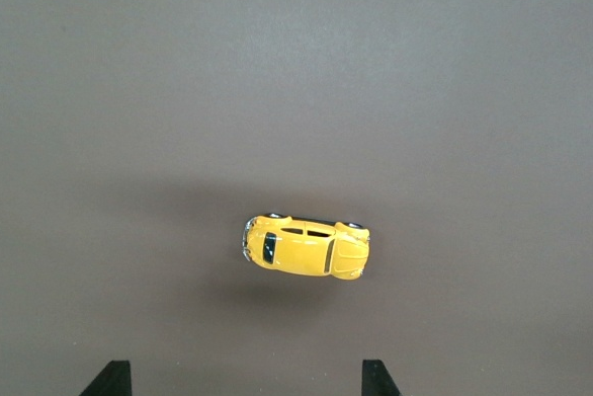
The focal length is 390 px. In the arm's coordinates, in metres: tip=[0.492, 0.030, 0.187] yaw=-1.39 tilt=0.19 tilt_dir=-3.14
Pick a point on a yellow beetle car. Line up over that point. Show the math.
Yellow beetle car: at (283, 243)
Going straight down, the gripper lands at: (266, 237)
Gap right in the image ≈ 0.014 m
Gap up in the image ≈ -0.004 m
Image right, in the arm's axes = (cos(yaw), sin(yaw)) = (cos(-1.39), sin(-1.39)) = (0.180, -0.984)
Image up, in the arm's axes = (-sin(yaw), cos(yaw)) = (0.984, 0.180)
Move = gap right × image right + gap up × image up = 0.014 × (0.180, -0.984) + (-0.004) × (0.984, 0.180) = (-0.001, -0.014) m
Goal = tip + move = (0.492, 0.030) + (-0.001, -0.014) = (0.491, 0.016) m
Distance to move = √((-0.001)² + (-0.014)²) = 0.014 m
Lined up already (within 0.02 m)? 0.014 < 0.02, so yes
